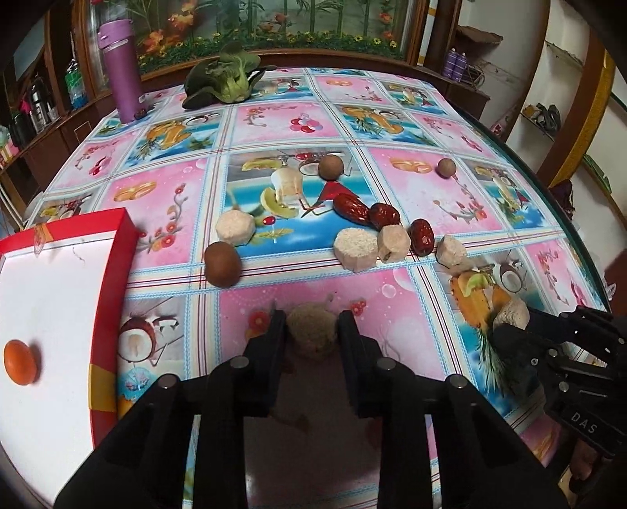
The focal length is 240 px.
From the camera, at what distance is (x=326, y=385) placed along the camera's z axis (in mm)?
107

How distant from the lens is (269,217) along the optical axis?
0.549ft

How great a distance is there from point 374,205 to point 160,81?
48.30 inches

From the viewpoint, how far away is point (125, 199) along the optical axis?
6.79 inches

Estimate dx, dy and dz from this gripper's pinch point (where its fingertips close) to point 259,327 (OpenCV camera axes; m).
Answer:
(-0.027, 0.002, -0.008)

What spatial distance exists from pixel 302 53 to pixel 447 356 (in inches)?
48.72

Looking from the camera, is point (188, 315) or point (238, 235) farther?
point (238, 235)

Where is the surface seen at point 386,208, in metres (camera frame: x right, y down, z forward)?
(0.051, -0.033, 0.153)

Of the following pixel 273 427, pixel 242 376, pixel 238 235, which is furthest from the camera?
pixel 238 235

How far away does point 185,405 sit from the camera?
61 mm

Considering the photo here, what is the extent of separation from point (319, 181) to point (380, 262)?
0.09m

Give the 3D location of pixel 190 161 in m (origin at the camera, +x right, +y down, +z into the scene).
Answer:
(-0.119, -0.095, 0.203)

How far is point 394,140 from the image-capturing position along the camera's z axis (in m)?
0.25

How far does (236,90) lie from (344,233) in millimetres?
289

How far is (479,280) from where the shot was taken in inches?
5.87

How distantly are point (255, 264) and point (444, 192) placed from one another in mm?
188

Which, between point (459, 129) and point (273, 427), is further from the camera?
point (459, 129)

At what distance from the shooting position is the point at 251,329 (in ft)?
0.40

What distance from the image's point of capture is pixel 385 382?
68mm

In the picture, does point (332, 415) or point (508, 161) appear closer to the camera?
point (332, 415)

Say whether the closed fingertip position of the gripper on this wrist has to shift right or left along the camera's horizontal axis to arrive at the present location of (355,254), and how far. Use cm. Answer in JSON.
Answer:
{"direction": "right", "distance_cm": 2.5}

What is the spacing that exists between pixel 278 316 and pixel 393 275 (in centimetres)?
7.9

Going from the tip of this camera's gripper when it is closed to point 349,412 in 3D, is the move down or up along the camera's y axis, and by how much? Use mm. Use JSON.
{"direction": "down", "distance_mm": 41}

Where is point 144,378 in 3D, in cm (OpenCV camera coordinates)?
(-9.2, 6.6, 9.7)

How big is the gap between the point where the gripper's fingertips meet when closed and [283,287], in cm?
2.5

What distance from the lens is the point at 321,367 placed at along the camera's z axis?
4.43 inches

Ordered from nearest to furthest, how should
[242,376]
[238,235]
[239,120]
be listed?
[242,376] < [238,235] < [239,120]
